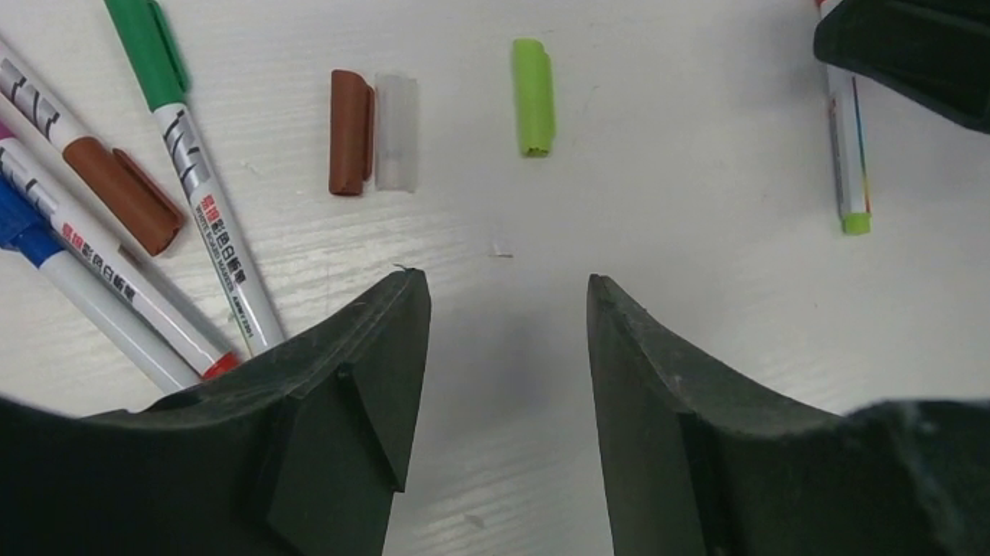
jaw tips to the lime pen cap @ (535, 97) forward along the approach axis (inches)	4
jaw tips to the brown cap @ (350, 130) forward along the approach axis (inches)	3
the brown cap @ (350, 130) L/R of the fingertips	left
